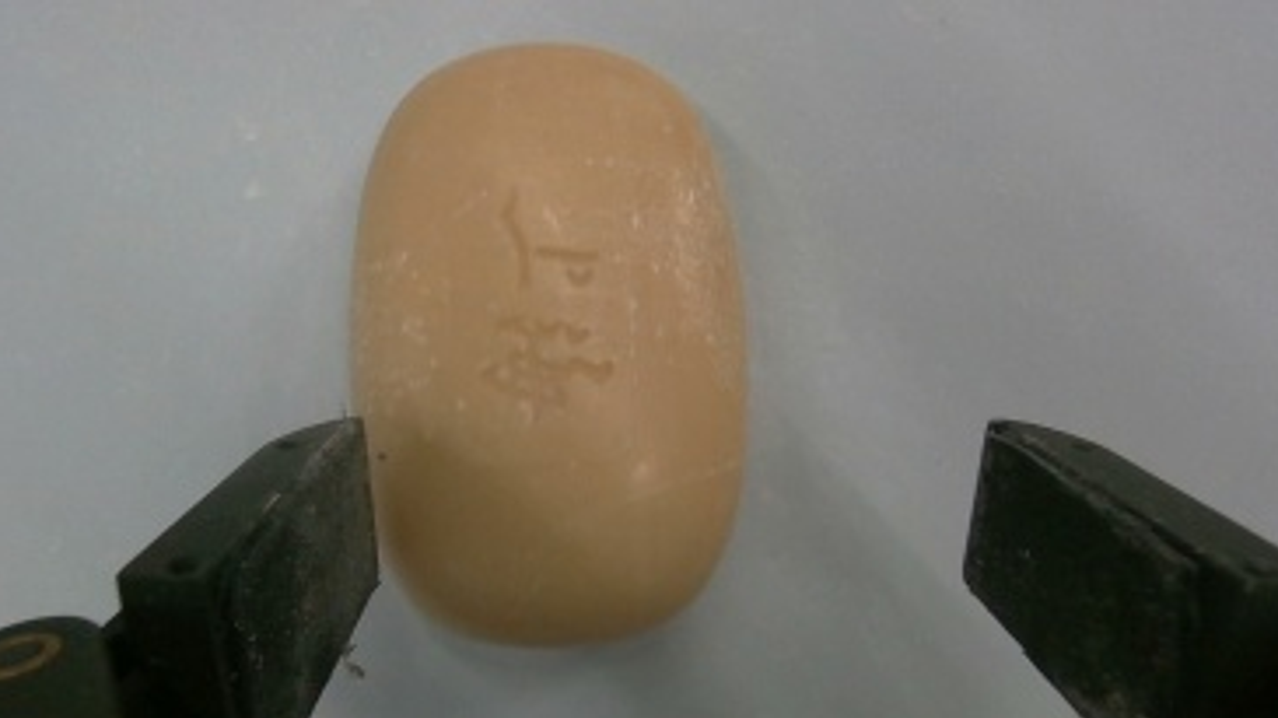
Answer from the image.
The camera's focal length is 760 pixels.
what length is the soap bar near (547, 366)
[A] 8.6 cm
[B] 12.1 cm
[A]
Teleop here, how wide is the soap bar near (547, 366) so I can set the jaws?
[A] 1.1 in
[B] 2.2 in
[B]
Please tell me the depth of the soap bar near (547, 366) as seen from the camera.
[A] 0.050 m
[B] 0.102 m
[B]
